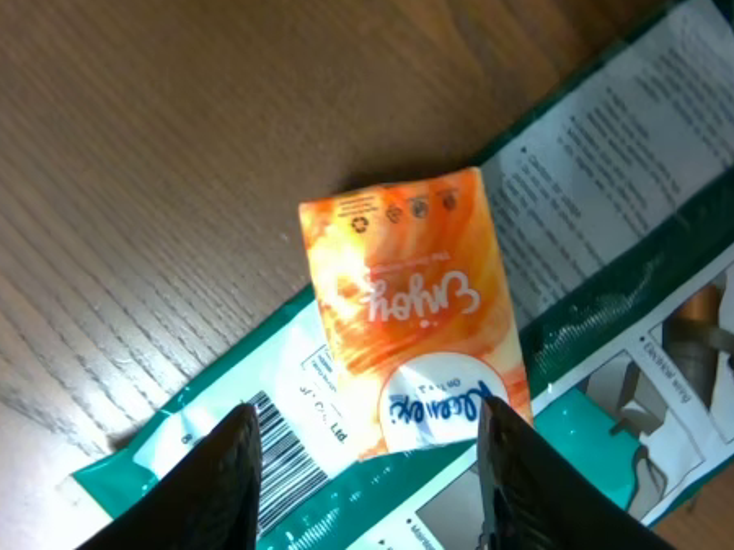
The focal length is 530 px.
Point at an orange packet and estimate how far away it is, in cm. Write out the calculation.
Position in the image: (402, 242)
Edge pixels: (387, 187), (447, 443)
Apparent span = sqrt((447 - 387)^2 + (443 - 187)^2) = 263 px
Physical span ≈ 7.6 cm
Distance = focal length * physical span / apparent span = 530 * 7.6 / 263 = 15.3 cm
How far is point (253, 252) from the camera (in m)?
0.181
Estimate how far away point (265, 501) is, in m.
0.172
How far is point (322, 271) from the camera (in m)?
0.148
